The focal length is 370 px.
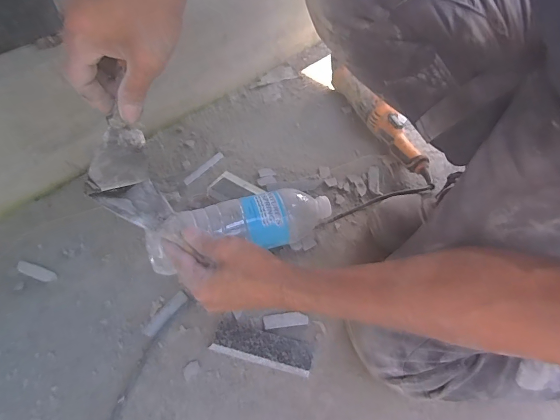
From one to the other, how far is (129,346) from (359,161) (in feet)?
1.545

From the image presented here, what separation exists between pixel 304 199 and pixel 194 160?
0.238 meters

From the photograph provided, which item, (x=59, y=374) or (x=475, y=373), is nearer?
(x=475, y=373)

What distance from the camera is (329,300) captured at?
33.1 cm

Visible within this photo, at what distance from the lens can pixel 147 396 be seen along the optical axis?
15.79 inches

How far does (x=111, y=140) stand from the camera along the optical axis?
36.0cm

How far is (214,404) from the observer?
0.400 metres

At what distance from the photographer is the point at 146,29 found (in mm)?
297

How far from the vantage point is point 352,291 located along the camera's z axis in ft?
1.075

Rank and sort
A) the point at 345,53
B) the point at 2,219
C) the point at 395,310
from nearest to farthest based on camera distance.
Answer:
the point at 395,310
the point at 345,53
the point at 2,219

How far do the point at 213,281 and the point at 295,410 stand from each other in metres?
0.177

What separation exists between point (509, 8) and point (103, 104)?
1.384ft

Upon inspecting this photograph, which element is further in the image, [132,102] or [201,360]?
[201,360]

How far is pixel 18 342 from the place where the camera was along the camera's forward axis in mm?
430

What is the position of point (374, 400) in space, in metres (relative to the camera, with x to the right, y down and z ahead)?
(0.107, 0.216, 0.414)

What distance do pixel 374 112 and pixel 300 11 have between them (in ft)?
1.153

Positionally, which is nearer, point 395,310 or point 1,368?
point 395,310

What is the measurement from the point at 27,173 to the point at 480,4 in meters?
0.614

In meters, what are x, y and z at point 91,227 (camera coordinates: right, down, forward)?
(-0.280, 0.026, 0.544)

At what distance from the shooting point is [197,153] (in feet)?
2.182

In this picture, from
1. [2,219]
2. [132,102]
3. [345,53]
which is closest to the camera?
[132,102]

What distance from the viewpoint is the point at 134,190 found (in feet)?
1.328

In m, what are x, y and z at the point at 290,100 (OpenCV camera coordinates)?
(0.023, -0.238, 0.799)
